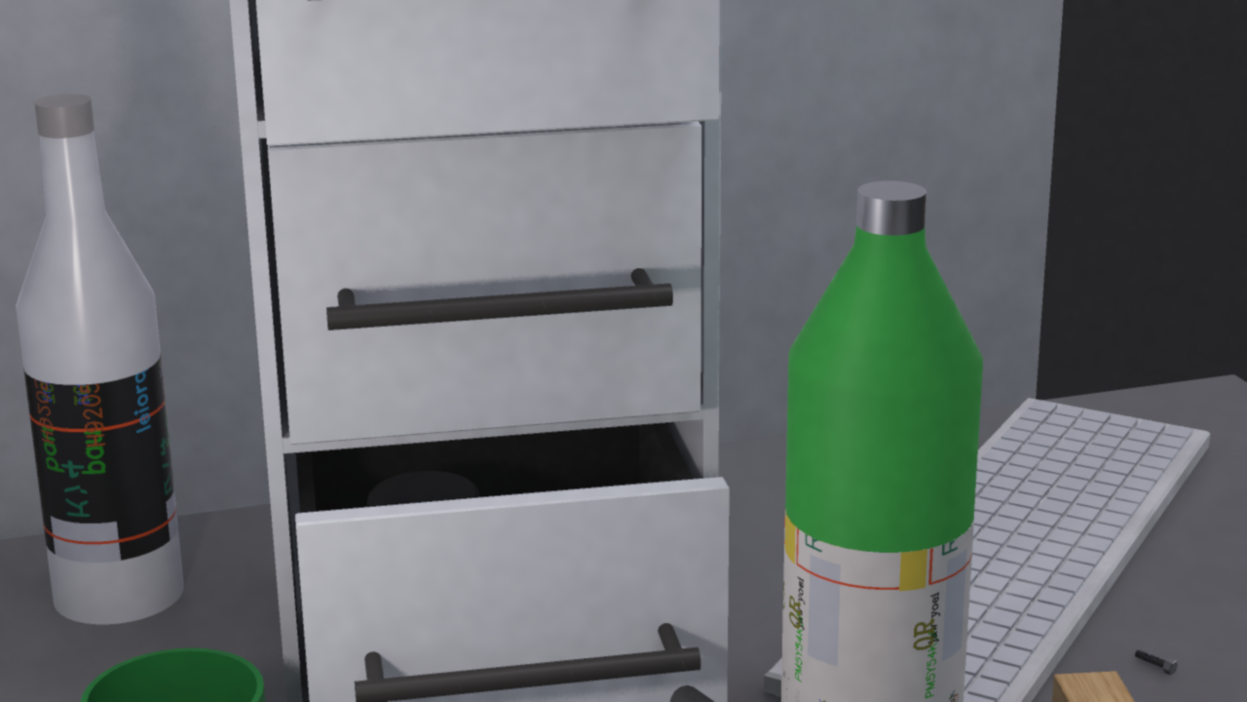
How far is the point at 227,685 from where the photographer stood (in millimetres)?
972

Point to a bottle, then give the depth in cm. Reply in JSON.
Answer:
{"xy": [95, 393], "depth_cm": 112.2}

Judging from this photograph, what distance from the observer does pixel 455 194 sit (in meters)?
0.96

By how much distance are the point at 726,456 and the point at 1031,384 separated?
1.818ft

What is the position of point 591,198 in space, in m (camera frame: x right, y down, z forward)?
(-0.015, -0.073, 0.971)

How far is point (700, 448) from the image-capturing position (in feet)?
3.44

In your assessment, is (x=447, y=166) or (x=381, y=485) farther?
(x=381, y=485)

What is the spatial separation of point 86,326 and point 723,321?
731 mm

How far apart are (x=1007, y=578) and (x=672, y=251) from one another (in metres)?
0.33

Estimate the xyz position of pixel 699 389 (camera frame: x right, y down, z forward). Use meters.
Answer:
(0.038, 0.019, 1.017)

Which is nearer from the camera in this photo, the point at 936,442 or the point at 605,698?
the point at 936,442

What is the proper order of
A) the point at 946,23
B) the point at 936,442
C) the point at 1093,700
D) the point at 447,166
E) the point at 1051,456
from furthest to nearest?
1. the point at 946,23
2. the point at 1051,456
3. the point at 1093,700
4. the point at 447,166
5. the point at 936,442

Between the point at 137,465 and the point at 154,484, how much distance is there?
19mm

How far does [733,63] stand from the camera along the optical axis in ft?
5.42

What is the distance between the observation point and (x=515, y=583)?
96.5 cm

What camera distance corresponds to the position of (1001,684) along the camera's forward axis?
3.502 ft

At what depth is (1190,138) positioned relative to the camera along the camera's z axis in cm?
447.4

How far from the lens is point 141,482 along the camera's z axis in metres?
1.15
